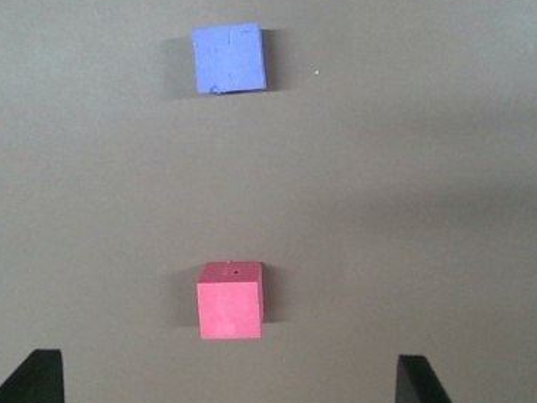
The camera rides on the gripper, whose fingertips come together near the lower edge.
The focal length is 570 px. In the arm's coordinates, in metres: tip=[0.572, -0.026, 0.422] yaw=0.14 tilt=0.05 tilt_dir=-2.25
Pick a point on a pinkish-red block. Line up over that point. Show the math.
Pinkish-red block: pixel (227, 284)
Spot straight below the gripper: (273, 182)
Gap right in the image ≈ -0.044 m
Gap up in the image ≈ -0.093 m
Image right, in the arm's axes = (cos(yaw), sin(yaw)) = (cos(0.14), sin(0.14)) = (0.990, 0.140)
Image up, in the arm's axes = (-sin(yaw), cos(yaw)) = (-0.140, 0.990)
Move = gap right × image right + gap up × image up = -0.044 × (0.990, 0.140) + (-0.093) × (-0.140, 0.990) = (-0.031, -0.098) m
New position = tip + move = (0.572, -0.026) + (-0.031, -0.098) = (0.541, -0.124) m
Distance to move = √((-0.031)² + (-0.098)²) = 0.103 m
Lined up already (within 0.02 m)? 0.103 ≥ 0.02, so no
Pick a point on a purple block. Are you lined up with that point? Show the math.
Purple block: pixel (227, 51)
Spot straight below the gripper: (273, 182)
Gap right in the image ≈ -0.037 m
Gap up in the image ≈ 0.128 m
Image right, in the arm's axes = (cos(yaw), sin(yaw)) = (cos(0.14), sin(0.14)) = (0.990, 0.140)
Image up, in the arm's axes = (-sin(yaw), cos(yaw)) = (-0.140, 0.990)
Move = gap right × image right + gap up × image up = -0.037 × (0.990, 0.140) + 0.128 × (-0.140, 0.990) = (-0.055, 0.122) m
New position = tip + move = (0.572, -0.026) + (-0.055, 0.122) = (0.517, 0.096) m
Distance to move = √((-0.055)² + 0.122²) = 0.134 m
Lined up (within 0.02 m)? 0.134 ≥ 0.02, so no
